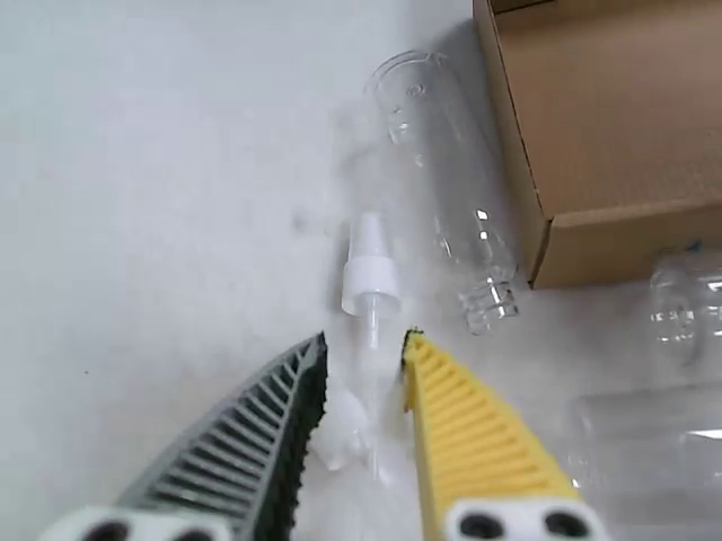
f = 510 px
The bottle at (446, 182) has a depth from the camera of 22.5 centimetres.
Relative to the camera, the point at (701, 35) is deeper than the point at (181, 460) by 13.5 centimetres.
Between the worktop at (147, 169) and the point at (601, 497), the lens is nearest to the point at (601, 497).
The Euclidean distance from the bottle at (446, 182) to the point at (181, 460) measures 16.9 centimetres.
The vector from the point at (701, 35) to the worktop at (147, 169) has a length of 27.3 centimetres.
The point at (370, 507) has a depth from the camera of 17.8 centimetres.
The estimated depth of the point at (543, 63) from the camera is 23.7 centimetres.
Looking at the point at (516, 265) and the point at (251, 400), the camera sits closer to the point at (251, 400).
